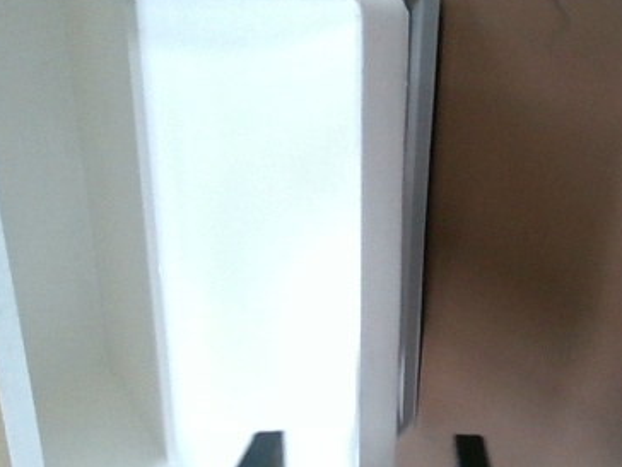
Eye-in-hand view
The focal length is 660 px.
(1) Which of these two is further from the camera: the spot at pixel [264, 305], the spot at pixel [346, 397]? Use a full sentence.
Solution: Measured from the camera, the farther of the spot at pixel [264, 305] and the spot at pixel [346, 397] is the spot at pixel [264, 305].
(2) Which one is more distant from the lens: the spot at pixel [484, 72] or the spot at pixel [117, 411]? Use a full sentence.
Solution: Of the two, the spot at pixel [484, 72] and the spot at pixel [117, 411], the farther is the spot at pixel [117, 411].
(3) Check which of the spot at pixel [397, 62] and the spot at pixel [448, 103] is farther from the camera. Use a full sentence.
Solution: Comparing how far the spot at pixel [397, 62] and the spot at pixel [448, 103] are from the camera, the farther is the spot at pixel [448, 103].
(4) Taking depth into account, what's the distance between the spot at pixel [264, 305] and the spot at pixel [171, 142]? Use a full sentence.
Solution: Measured in 3D, the distance from the spot at pixel [264, 305] to the spot at pixel [171, 142] is 4.2 in.
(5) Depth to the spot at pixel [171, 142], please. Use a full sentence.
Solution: Looking through the camera, the spot at pixel [171, 142] is about 13.9 in away.
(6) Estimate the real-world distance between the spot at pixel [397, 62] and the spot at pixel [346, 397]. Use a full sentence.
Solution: distance from the spot at pixel [397, 62] to the spot at pixel [346, 397] is roughly 5.4 in
